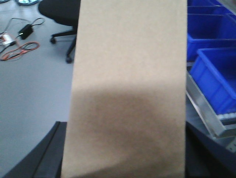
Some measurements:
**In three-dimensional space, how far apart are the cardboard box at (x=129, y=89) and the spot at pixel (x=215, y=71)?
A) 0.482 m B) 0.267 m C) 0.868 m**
C

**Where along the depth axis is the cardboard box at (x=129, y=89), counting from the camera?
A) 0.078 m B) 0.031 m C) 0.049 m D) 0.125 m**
A

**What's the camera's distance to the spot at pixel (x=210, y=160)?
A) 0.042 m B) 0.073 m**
B

